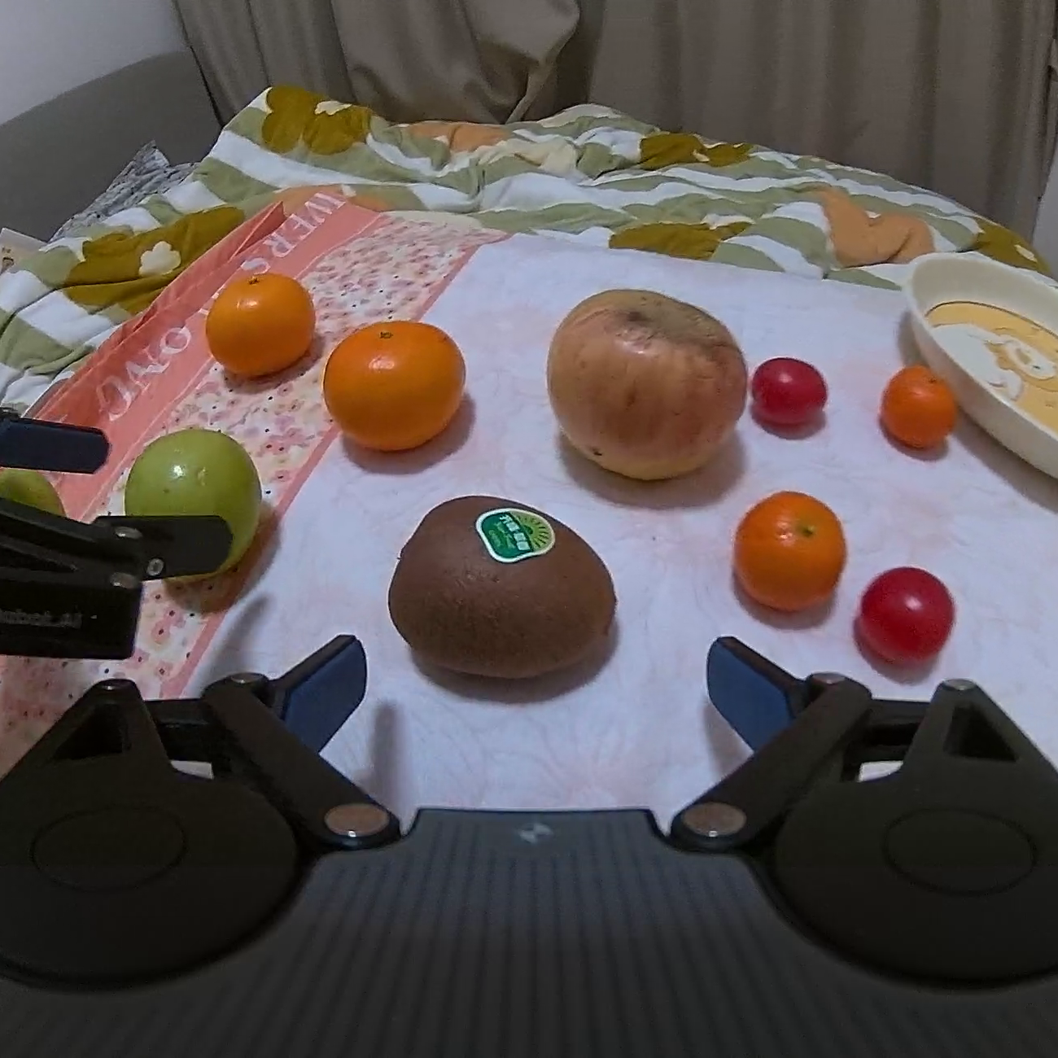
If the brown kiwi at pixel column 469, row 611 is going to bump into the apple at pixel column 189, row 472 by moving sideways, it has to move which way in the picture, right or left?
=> Left.
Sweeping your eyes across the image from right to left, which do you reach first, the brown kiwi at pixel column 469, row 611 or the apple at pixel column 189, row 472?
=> The brown kiwi.
